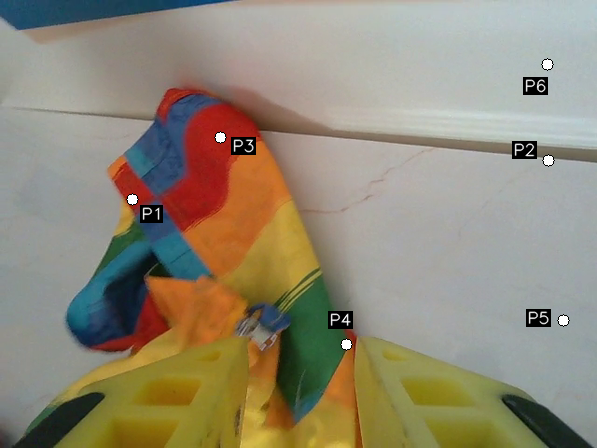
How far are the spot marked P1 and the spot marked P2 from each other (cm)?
33.0 cm

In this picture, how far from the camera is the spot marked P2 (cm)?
22.7 cm

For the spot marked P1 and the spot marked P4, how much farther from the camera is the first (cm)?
12.0 cm

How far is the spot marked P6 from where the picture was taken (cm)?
17.6 cm

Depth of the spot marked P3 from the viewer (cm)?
28.7 cm

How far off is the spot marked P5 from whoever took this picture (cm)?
19.8 cm

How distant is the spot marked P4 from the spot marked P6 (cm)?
18.0 cm

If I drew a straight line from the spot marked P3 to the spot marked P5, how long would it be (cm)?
25.4 cm

